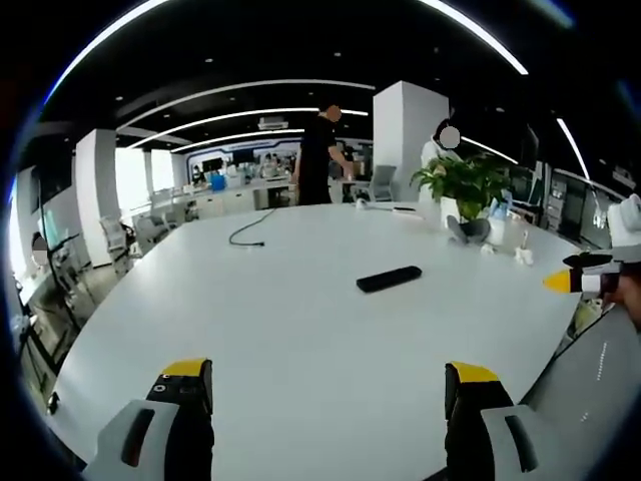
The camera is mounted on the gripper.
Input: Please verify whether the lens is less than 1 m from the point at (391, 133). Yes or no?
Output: No.
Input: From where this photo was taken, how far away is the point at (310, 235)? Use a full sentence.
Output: The range from the camera to the point at (310, 235) is 0.69 m.
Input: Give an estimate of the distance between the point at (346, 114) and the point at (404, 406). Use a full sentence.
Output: The distance separating the point at (346, 114) and the point at (404, 406) is roughly 6.38 m.
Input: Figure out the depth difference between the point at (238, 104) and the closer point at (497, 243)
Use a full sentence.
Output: Relative to the point at (497, 243), the point at (238, 104) is further back by 2.91 m.
